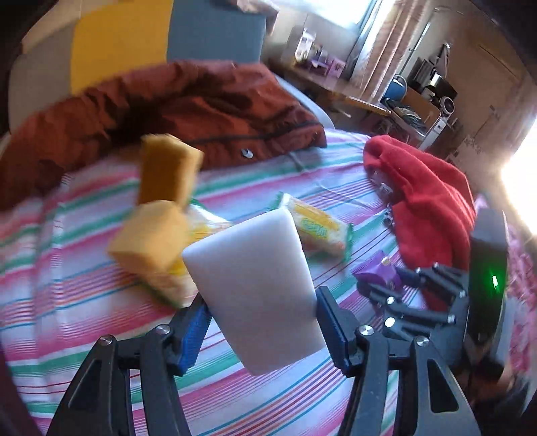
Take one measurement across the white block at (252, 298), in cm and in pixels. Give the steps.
Actual size ≈ 5.3 cm
Edge pixels: (212, 315), (310, 275)
Apparent size = √((310 - 212)² + (315 - 275)²) = 106 px
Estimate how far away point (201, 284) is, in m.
0.093
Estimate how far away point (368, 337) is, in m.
0.066
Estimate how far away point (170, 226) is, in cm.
14.0
